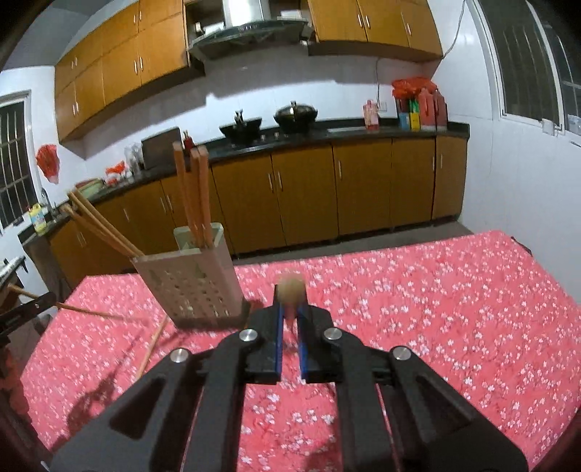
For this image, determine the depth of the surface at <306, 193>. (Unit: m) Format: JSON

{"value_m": 1.40}

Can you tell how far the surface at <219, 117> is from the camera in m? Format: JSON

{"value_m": 1.62}

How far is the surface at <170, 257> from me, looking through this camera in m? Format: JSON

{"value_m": 0.24}

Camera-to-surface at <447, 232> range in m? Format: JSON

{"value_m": 1.47}

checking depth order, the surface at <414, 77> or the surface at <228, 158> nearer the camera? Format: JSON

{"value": "surface at <228, 158>"}

